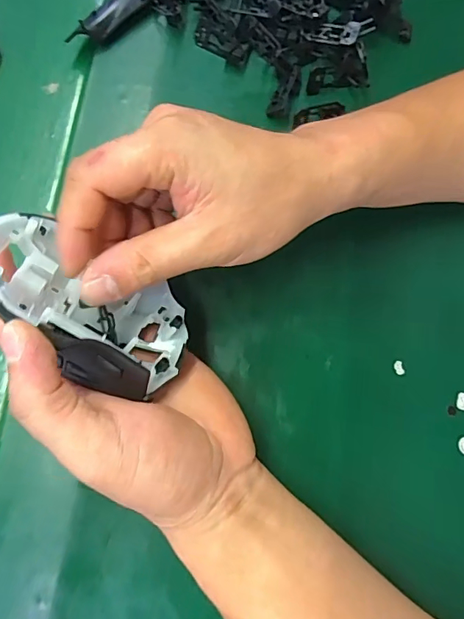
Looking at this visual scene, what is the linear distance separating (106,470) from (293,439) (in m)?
0.140

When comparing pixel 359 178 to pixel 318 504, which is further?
pixel 318 504

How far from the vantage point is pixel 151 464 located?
19.5cm

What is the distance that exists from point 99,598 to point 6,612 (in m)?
0.050

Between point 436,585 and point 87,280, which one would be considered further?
point 436,585

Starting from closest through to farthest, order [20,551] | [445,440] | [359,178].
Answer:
[359,178] < [20,551] < [445,440]

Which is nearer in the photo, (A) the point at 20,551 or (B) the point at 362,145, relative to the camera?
(B) the point at 362,145

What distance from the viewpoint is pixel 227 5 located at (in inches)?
12.85

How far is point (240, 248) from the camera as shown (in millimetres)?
222

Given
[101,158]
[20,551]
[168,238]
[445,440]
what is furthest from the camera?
[445,440]

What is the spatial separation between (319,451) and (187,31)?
311 mm

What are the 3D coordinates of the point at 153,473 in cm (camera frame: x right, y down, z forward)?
(-3.3, 6.6, 19.5)

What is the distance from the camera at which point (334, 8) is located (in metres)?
0.342

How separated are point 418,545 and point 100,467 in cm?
20.1

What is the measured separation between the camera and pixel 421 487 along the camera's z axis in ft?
0.989

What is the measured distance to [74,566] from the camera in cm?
27.2

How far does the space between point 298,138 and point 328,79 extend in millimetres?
132

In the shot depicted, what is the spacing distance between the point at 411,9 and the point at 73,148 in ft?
0.933

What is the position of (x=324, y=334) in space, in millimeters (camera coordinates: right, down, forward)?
(60, 15, 309)

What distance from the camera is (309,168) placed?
0.224m

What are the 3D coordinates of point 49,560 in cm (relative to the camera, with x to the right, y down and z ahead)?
(-10.3, 14.0, 27.0)

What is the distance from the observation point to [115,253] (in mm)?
209

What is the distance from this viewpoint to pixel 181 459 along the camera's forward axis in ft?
0.672
